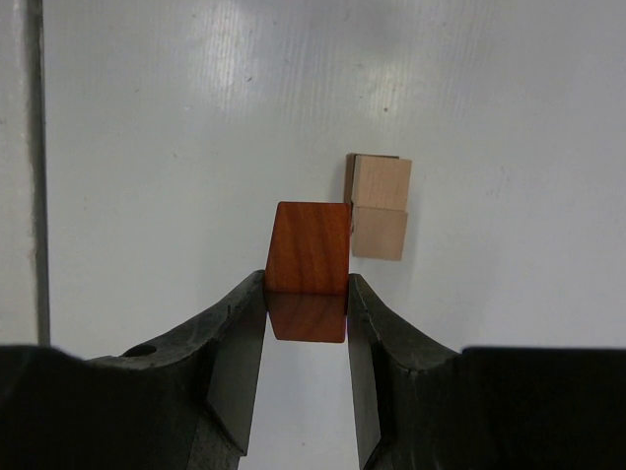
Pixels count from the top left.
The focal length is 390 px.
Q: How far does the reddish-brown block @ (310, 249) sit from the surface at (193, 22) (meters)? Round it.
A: 0.25 m
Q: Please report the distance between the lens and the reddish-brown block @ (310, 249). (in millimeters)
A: 142 mm
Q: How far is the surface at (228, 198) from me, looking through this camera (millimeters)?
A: 331 mm
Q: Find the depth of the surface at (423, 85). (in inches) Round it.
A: 12 in
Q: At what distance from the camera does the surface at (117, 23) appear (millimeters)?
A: 305 mm
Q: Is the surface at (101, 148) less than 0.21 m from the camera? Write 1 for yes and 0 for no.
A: 0
